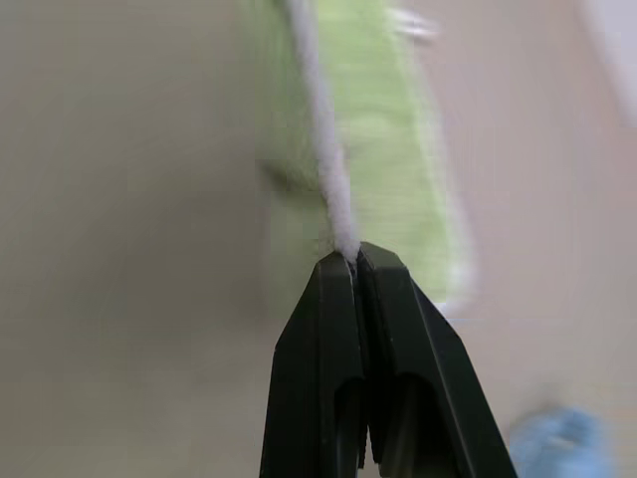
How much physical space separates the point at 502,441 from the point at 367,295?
3.1cm

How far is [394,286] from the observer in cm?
7.1

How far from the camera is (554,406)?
236 mm

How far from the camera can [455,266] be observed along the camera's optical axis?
9.11 inches

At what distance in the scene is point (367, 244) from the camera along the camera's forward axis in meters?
0.089

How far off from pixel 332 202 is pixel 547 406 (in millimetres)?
224

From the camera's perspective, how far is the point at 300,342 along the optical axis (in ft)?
0.214

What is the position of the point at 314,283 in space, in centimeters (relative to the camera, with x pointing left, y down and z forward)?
(0.0, 0.8, 7.6)

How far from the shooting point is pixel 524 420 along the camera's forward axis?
22.4 cm

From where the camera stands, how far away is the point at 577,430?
23.0 cm

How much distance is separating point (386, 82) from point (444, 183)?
0.246 feet

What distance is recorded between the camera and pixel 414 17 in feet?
0.965

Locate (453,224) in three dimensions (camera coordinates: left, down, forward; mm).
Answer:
(-86, -9, 242)

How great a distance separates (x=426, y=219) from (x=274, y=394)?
190 millimetres

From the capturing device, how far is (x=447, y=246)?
23.3 cm

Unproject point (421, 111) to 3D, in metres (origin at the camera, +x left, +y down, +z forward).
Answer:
(-0.072, -0.085, 0.261)
